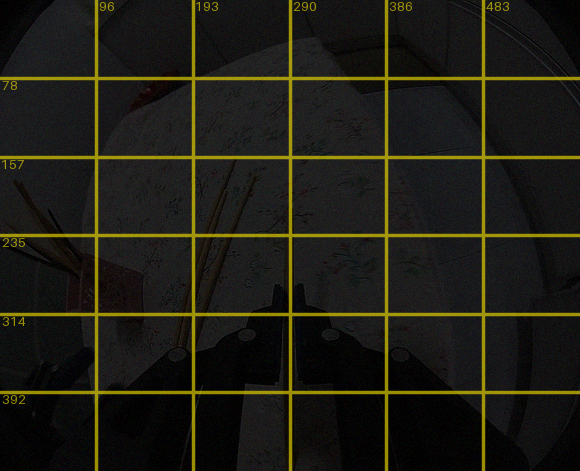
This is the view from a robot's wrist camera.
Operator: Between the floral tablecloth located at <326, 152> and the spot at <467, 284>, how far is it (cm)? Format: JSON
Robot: {"value_cm": 44.8}
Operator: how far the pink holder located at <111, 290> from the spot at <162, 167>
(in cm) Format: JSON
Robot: {"value_cm": 22.1}
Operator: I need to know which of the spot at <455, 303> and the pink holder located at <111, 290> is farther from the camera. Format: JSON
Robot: {"value": "spot at <455, 303>"}
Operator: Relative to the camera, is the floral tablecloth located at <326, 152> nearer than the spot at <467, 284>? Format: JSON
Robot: {"value": true}
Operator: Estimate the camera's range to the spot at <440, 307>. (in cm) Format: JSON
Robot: {"value_cm": 14.1}
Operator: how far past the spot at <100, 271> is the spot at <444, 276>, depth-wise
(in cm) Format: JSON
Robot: {"value_cm": 21.5}
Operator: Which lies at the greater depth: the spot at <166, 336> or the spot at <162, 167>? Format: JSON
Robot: {"value": "spot at <162, 167>"}
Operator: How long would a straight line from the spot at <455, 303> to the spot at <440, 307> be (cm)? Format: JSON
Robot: {"value_cm": 36.3}
